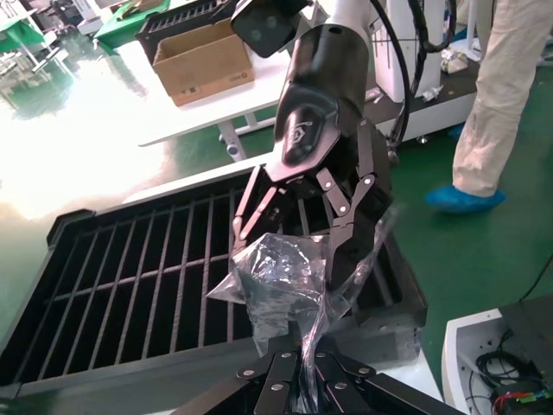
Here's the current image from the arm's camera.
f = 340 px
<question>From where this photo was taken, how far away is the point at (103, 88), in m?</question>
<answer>Close to 4.097m.</answer>
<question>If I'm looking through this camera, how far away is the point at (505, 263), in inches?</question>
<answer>Looks like 50.3in.</answer>
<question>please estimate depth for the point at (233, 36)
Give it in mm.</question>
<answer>It's about 1122mm away.</answer>
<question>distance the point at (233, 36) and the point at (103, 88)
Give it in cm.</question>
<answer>Best guess: 366.3cm.</answer>
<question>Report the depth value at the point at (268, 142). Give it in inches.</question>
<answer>Its depth is about 88.1in.</answer>
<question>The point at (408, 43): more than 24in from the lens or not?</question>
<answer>yes</answer>
